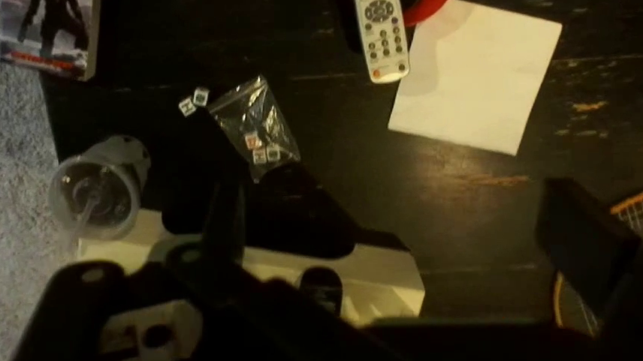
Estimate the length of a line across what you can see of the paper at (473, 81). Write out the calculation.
Actual size ~ 16.8 cm
Edges: (456, 143), (494, 8)
Size in the image = sqrt((494 - 456)**2 + (143 - 8)**2) = 140 px
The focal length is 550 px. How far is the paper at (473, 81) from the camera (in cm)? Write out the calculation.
Distance from the camera = focal length * actual size / size in the image = 550 * 16.8 / 140 = 66.0 cm
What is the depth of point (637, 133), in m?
0.682
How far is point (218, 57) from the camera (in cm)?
66.4
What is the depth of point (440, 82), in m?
0.665
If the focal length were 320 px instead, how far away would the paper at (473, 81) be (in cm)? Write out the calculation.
Distance from the camera = focal length * actual size / size in the image = 320 * 16.8 / 140 = 38.4 cm
